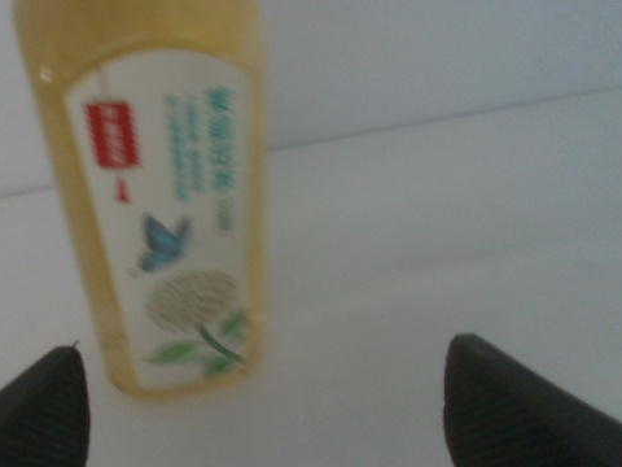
Along the approach vector, what's the offset from the TCP to the bottle?
Options: 2.0 centimetres | 3.2 centimetres
3.2 centimetres
Does the bottle lie on the left-hand or right-hand side of the gripper?
Options: left | right
left
How far above or below the gripper's pointing line is the bottle in the wrist camera image?
Options: 5.7 centimetres down | 5.7 centimetres up
5.7 centimetres up
